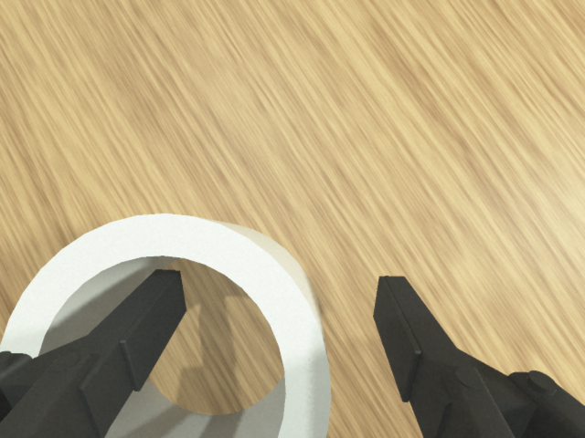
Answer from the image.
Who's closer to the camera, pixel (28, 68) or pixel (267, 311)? pixel (267, 311)
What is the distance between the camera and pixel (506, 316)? 11.9 centimeters
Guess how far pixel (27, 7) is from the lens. 14.5 centimeters
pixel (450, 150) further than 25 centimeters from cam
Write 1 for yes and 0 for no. 0
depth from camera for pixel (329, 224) 12.7 centimeters
